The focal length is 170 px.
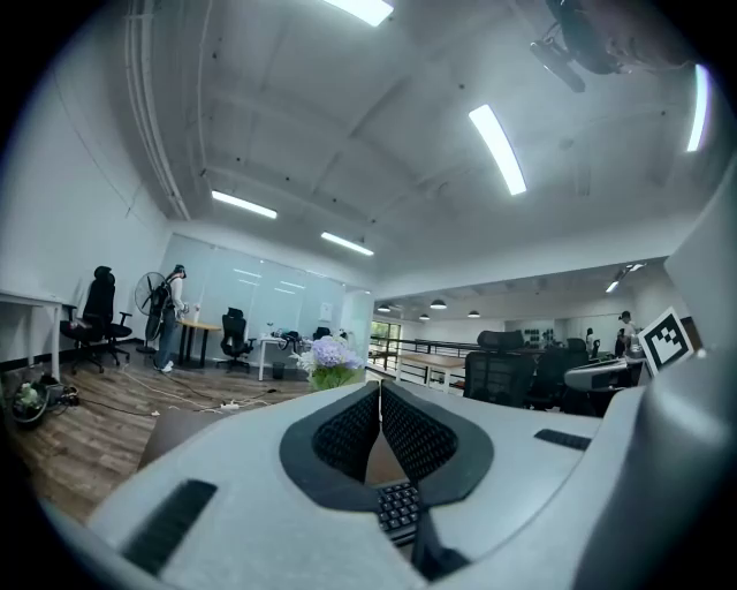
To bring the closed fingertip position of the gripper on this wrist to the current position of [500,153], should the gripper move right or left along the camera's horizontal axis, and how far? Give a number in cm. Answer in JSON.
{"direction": "right", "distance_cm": 120.1}

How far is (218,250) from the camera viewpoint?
2.899 metres

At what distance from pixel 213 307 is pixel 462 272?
498.4 centimetres

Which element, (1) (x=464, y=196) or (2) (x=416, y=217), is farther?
(2) (x=416, y=217)

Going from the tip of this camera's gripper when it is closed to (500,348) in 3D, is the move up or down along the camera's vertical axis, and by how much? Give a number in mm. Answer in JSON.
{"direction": "down", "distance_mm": 348}

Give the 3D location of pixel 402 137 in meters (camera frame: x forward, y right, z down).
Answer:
(1.984, 0.412, -2.256)

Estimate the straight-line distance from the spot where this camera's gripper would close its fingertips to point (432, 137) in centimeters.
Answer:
299.9

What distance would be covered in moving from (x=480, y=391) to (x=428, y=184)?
3193 millimetres

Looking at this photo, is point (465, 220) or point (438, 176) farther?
point (465, 220)

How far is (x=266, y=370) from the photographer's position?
2985 mm

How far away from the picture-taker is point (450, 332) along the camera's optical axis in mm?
6112

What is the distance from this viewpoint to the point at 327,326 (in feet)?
13.937

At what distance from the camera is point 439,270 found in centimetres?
363.0

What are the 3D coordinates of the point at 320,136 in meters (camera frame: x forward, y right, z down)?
(1.990, -0.782, -2.338)

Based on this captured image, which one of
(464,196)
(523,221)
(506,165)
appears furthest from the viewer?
(464,196)

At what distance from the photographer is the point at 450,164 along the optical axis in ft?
7.372

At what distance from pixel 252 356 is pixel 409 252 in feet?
14.491

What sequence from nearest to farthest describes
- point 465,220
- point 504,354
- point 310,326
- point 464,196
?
1. point 504,354
2. point 464,196
3. point 465,220
4. point 310,326

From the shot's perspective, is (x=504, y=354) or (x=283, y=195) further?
(x=283, y=195)

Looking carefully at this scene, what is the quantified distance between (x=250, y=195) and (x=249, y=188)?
20.6 cm

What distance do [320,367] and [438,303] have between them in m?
5.259

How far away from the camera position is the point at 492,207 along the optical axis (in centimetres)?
284.8

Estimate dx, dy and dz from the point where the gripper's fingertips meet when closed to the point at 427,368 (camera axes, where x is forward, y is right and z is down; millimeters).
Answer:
(3098, 1058, 1401)

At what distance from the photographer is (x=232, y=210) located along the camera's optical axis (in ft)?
10.169

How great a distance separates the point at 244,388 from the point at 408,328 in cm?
582.4

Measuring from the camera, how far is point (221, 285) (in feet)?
9.510

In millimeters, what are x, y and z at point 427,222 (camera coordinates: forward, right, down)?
(3798, 1260, -1672)
